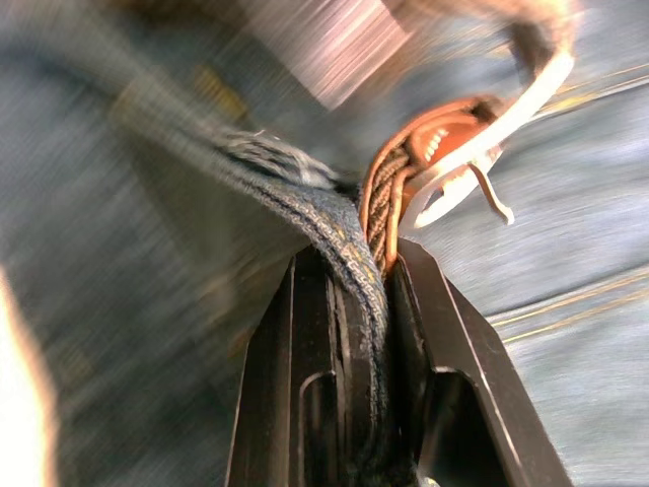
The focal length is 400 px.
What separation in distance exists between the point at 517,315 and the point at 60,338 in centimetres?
15.7

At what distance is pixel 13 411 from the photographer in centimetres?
11.9

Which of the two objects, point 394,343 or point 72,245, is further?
point 72,245

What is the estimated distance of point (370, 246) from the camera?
0.242ft

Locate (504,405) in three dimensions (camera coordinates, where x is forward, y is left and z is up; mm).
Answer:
(56, -25, -23)

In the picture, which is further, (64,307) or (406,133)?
(64,307)

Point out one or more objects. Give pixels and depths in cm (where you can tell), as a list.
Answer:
- braided belt [383, 198]: 7.7 cm
- silver buckle [527, 96]

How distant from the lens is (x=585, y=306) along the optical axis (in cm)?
15.4

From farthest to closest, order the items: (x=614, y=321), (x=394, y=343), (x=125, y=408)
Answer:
(x=614, y=321)
(x=125, y=408)
(x=394, y=343)

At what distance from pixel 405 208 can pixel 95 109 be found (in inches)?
4.99

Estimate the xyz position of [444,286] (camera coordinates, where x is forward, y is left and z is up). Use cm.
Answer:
(6.9, -2.0, -0.8)

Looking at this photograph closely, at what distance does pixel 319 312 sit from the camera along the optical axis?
64 mm

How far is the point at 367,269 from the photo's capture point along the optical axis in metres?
0.069

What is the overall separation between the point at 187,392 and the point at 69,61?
127 mm

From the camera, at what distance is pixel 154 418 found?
0.119m

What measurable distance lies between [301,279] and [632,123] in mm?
195

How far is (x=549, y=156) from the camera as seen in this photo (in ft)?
0.574

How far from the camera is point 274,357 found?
2.35 inches
